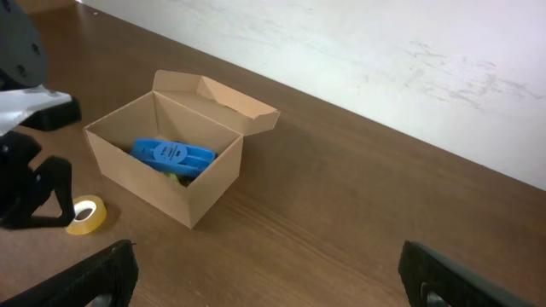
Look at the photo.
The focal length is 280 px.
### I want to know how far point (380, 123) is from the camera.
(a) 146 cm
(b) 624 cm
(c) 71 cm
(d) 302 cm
(c) 71 cm

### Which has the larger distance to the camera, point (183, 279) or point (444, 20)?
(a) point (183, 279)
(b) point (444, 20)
(b) point (444, 20)

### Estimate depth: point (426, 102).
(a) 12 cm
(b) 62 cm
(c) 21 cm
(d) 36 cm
(b) 62 cm

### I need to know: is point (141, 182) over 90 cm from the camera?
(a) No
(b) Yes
(a) No

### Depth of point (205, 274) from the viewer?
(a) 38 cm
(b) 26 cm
(a) 38 cm

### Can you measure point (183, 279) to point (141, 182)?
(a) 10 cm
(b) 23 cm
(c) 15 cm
(c) 15 cm

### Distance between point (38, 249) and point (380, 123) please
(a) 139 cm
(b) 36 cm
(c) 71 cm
(c) 71 cm

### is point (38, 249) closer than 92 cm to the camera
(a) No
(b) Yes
(b) Yes

